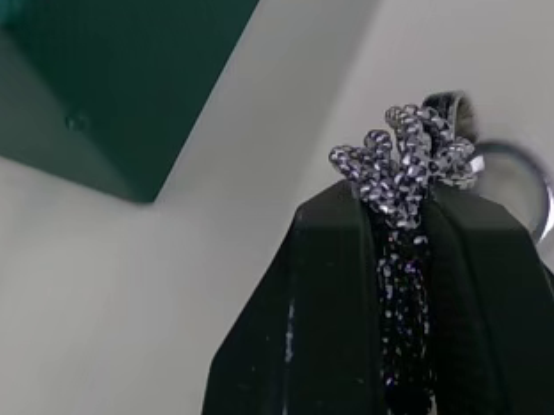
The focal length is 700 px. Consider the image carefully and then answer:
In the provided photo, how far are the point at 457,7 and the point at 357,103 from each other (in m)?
0.031

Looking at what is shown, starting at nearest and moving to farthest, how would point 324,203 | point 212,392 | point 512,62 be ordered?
point 212,392 → point 324,203 → point 512,62

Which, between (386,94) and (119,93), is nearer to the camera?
(119,93)

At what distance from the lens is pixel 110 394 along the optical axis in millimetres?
118

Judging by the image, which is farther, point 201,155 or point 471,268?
point 201,155

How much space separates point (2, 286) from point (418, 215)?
0.261 ft

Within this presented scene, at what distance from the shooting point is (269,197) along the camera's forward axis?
128mm

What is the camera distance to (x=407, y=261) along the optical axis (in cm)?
8.5

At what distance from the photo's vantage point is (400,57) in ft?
0.449

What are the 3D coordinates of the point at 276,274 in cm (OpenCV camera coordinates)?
(0.0, 0.7, 7.6)

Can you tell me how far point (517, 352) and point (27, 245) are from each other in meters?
0.097

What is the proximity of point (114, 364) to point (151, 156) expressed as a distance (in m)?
0.035

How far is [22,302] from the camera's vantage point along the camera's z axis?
0.128 m

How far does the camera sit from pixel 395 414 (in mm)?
86

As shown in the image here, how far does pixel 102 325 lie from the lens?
0.123 meters

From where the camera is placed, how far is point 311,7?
14.7 cm

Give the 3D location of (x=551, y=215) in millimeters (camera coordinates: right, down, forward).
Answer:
(46, 1, 112)

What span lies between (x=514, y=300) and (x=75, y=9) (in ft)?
0.218

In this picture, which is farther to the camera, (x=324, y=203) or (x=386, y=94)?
(x=386, y=94)

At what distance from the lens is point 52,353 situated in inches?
4.84

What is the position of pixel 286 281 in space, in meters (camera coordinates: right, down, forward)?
(0.001, 0.008, 0.073)

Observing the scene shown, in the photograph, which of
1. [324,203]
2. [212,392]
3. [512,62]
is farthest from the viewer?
[512,62]
